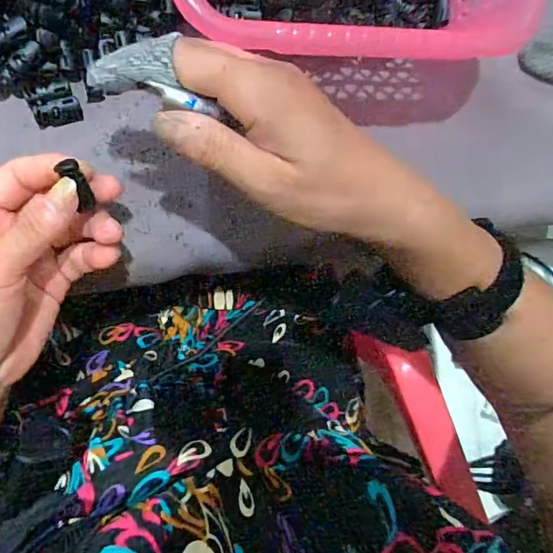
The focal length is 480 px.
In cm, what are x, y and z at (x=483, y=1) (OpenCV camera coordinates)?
(13.0, -17.6, 30.0)

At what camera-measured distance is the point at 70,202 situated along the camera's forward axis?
8.88 inches

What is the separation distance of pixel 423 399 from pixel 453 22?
28.4cm

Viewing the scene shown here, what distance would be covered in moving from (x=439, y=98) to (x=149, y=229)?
0.232m

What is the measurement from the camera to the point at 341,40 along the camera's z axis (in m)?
0.241

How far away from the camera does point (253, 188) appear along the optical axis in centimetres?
21.2

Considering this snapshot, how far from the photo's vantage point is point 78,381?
40.0 cm

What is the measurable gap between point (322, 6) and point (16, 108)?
19.4 centimetres

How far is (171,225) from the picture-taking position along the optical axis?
302mm

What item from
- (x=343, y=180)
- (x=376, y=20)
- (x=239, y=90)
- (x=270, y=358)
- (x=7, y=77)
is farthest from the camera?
(x=270, y=358)

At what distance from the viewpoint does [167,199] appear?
29.9 cm

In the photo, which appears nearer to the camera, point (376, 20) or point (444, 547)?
point (444, 547)

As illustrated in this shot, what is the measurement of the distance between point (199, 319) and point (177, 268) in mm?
137

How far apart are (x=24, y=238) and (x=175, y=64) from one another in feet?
0.364

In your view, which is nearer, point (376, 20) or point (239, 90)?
point (239, 90)

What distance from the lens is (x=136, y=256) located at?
30.1 cm

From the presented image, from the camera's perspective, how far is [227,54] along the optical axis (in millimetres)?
196

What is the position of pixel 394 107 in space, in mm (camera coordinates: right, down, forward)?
(83, -123, 343)

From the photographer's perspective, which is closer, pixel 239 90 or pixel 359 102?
pixel 239 90

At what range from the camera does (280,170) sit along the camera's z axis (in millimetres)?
208

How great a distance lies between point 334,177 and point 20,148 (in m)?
0.198

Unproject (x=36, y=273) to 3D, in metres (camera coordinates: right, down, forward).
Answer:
(-0.138, -0.003, 0.263)

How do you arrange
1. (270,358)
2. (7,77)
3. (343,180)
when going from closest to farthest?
(343,180)
(7,77)
(270,358)
